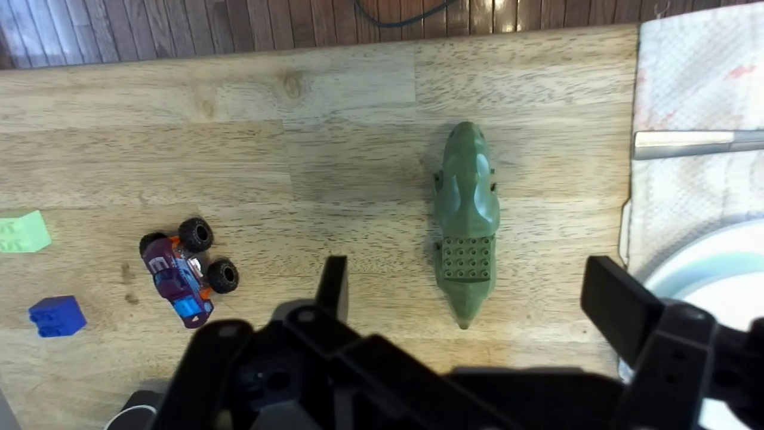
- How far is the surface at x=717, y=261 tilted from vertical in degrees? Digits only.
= 84
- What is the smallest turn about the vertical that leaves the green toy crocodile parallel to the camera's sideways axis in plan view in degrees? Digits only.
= 87
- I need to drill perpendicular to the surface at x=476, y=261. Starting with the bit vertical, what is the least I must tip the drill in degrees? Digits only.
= 3
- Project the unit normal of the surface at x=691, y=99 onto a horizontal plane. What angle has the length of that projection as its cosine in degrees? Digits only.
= 82
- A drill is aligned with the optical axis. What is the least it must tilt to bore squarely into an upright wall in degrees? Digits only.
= 67
